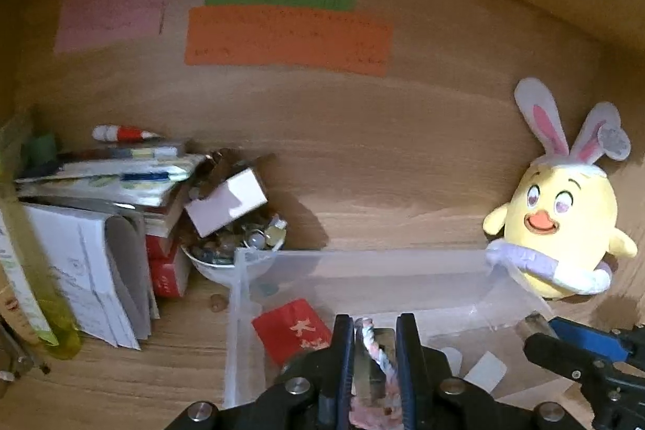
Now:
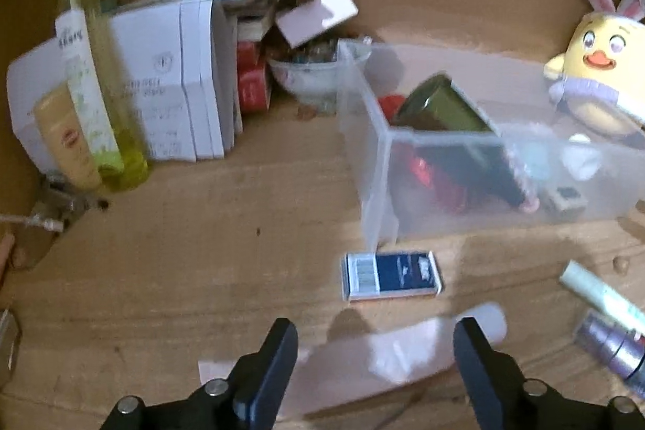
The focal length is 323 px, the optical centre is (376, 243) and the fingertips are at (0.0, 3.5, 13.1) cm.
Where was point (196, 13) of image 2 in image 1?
[92, 232]
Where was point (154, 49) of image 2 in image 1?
[66, 252]
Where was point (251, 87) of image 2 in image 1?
[164, 279]
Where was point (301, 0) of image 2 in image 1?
[213, 178]
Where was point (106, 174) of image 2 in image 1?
[44, 343]
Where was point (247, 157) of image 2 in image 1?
[161, 353]
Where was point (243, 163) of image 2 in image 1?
[157, 361]
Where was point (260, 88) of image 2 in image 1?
[172, 280]
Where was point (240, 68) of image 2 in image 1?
[152, 260]
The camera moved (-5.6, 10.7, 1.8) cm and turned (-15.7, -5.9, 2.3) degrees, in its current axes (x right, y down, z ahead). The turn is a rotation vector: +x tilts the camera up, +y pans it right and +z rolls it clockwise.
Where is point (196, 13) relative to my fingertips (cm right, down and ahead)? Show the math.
Match in image 1: (92, 232)
Lens distortion: too large to triangulate
Estimated depth: about 14.7 cm
Right of the camera: about -11.9 cm
Down from the camera: about -15.1 cm
From the fingertips = (right, down, depth) - fingertips = (-11.9, -15.1, 14.7) - (0.0, 3.5, 13.1) = (-11.9, -18.6, 1.6) cm
Would the fingertips close on that exact spot? no
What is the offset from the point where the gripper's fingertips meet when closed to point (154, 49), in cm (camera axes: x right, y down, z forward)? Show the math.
Match in image 1: (66, 252)
Lens distortion: too large to triangulate
Estimated depth: about 15.7 cm
Right of the camera: about -15.8 cm
Down from the camera: about -13.8 cm
From the fingertips = (right, down, depth) - fingertips = (-15.8, -13.8, 15.7) - (0.0, 3.5, 13.1) = (-15.8, -17.3, 2.6) cm
Would the fingertips close on that exact spot? no
